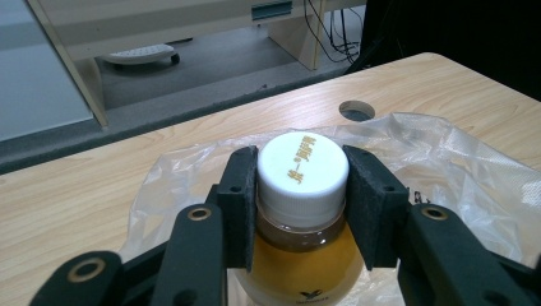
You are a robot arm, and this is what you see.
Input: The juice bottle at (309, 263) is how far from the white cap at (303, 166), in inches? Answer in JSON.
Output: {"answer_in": 1.2}
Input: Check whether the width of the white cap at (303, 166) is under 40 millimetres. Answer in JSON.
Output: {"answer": true}
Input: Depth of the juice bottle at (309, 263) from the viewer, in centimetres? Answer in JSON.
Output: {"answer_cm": 8.9}
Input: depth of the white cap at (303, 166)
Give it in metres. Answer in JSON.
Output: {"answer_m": 0.090}
